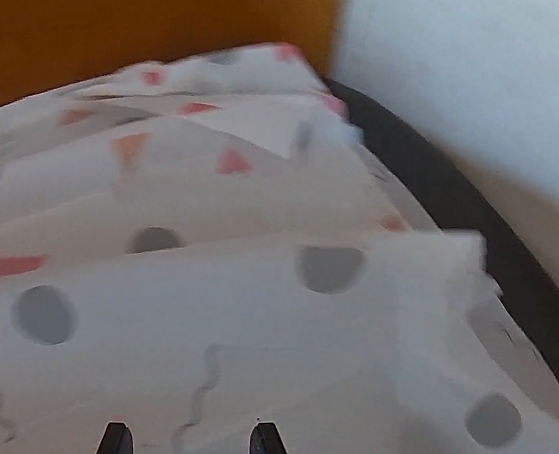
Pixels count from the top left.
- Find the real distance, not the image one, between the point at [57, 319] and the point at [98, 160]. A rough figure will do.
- 0.12m
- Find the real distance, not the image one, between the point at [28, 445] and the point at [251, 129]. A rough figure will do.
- 0.24m
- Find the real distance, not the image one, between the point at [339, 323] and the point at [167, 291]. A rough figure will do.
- 0.08m
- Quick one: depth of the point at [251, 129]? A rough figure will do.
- 0.29m
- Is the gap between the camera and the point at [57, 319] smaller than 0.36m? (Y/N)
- Y
